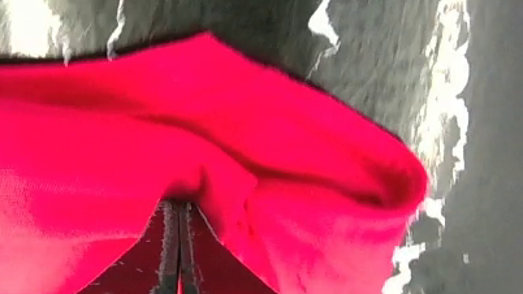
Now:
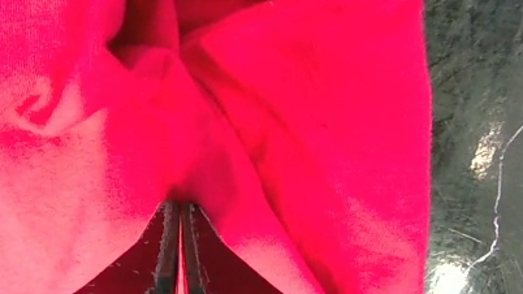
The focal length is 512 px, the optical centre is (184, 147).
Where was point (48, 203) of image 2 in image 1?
hidden
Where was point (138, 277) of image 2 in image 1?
on the gripper
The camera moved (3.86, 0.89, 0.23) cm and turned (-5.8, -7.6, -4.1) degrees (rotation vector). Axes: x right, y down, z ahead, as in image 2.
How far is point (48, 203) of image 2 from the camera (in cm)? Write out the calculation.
Match in image 1: hidden, so can't triangulate
Depth by eye ≈ 15.6 cm
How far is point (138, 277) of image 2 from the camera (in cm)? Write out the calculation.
Match in image 1: it moves with the camera, so can't triangulate
Depth by eye ≈ 9.0 cm
